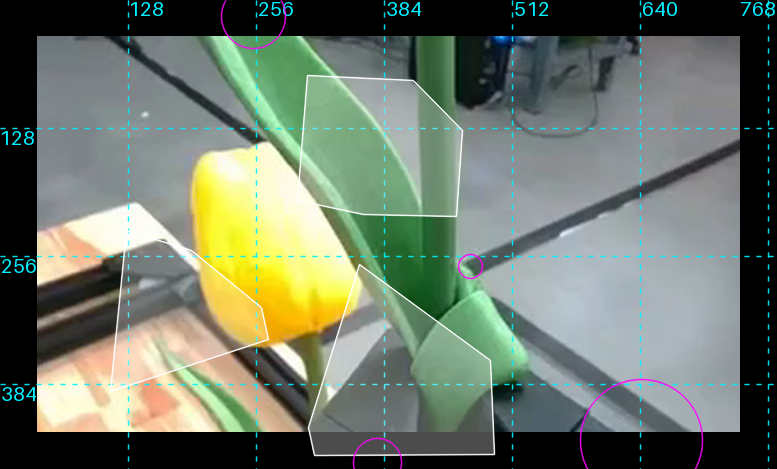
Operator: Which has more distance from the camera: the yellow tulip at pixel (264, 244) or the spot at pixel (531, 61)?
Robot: the spot at pixel (531, 61)
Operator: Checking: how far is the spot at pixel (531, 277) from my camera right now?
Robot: 6.9 ft
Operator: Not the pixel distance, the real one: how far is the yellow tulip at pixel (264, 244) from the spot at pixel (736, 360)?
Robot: 6.6 ft
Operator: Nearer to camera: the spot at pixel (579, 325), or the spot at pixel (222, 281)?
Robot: the spot at pixel (222, 281)
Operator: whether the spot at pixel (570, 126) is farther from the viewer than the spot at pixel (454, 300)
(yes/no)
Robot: yes
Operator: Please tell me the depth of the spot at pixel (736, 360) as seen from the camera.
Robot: 6.1 ft
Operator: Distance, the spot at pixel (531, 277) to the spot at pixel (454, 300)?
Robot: 6.8 ft
